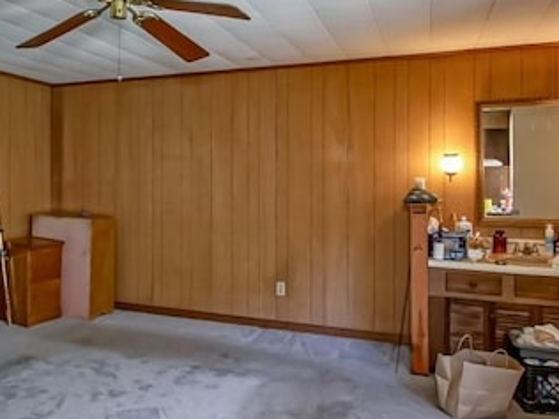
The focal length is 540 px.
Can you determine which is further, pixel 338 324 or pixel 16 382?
pixel 338 324

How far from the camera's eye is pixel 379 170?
4.65 metres

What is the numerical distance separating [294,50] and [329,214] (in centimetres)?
145

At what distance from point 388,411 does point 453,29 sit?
2.51 m

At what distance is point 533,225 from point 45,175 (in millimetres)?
4630

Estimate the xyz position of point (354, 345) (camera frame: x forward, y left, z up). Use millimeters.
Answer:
(4605, -587, -1097)

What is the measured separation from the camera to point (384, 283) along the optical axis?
185 inches

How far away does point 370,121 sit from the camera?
4.65 metres

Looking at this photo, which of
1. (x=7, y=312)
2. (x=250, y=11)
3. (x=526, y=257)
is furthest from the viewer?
(x=7, y=312)

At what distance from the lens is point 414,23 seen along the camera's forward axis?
3.62 m

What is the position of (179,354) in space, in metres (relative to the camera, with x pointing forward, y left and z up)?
(4.19, 0.79, -1.11)

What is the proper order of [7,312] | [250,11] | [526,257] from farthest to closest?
[7,312] → [526,257] → [250,11]

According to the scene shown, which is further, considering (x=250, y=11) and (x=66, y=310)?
(x=66, y=310)

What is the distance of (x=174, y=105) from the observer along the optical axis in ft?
17.0

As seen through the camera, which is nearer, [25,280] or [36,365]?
[36,365]

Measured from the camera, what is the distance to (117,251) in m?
5.49

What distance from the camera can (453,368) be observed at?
3.39 meters

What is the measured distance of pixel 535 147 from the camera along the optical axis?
4.32m

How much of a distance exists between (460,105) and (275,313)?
2.38 m

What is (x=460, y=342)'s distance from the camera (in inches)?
157

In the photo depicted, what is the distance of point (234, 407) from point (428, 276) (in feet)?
5.44

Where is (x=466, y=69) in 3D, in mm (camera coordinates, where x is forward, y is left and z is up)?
(4423, -1458, 1122)

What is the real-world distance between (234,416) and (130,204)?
9.46ft
